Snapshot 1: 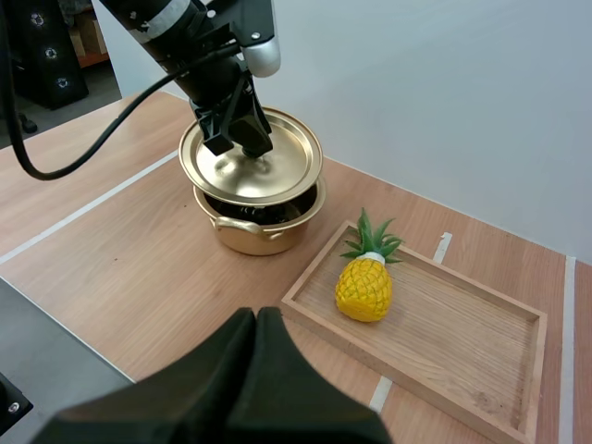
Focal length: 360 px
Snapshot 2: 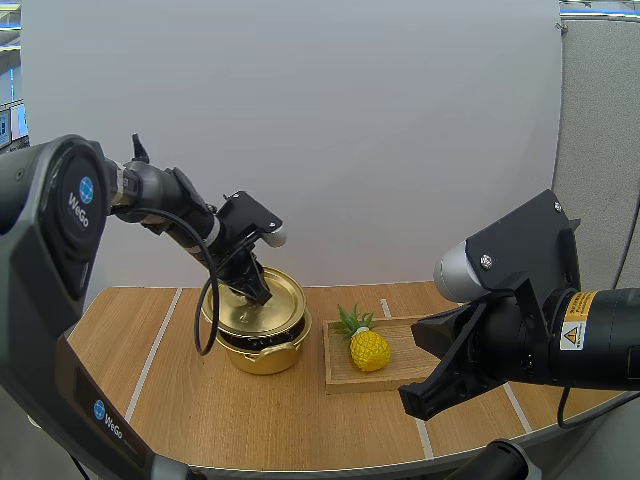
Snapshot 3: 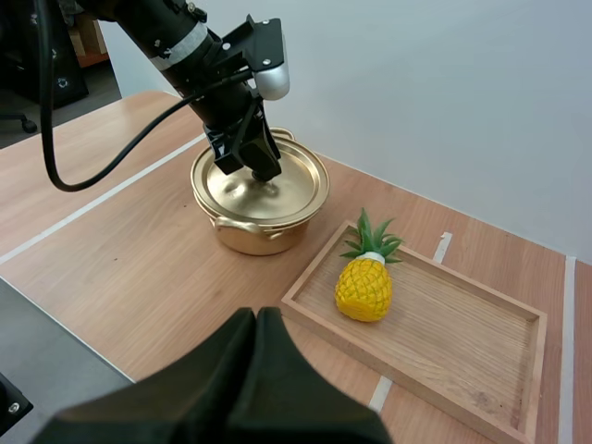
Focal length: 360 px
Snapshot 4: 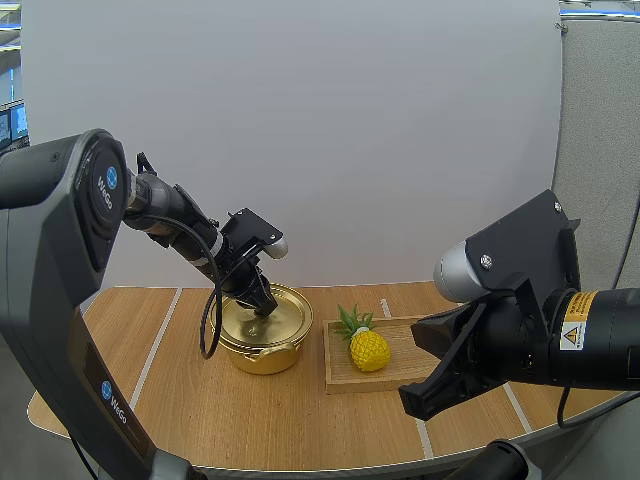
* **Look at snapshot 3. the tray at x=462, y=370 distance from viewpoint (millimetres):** 368
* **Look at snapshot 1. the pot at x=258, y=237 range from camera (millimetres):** 410
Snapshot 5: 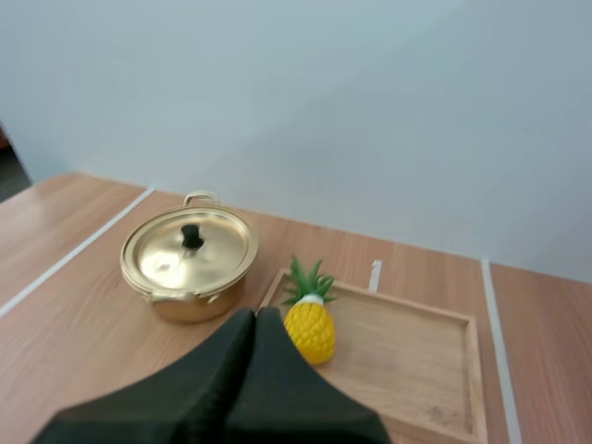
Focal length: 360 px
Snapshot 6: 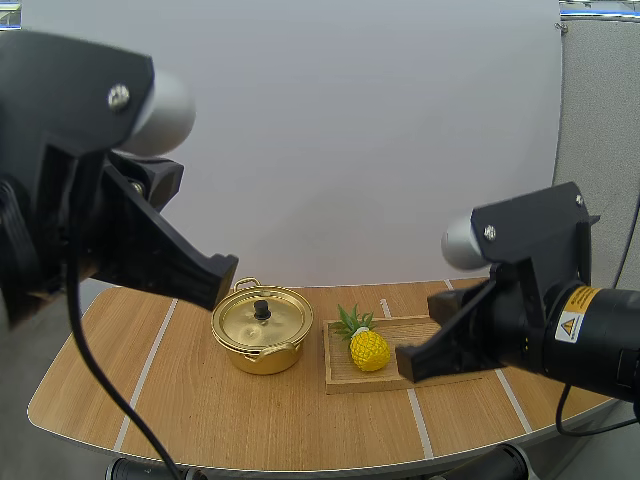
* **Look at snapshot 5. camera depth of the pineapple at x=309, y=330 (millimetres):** 375
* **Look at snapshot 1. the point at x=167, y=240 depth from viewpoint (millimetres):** 470
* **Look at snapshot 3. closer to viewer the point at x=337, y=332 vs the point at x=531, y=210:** point at x=337, y=332
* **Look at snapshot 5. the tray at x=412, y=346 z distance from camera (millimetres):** 429
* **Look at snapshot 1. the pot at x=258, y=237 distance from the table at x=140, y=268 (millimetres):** 154
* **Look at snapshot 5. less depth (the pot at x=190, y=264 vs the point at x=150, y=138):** pot at x=190, y=264
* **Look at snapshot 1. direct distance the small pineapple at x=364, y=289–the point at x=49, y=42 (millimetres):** 2154
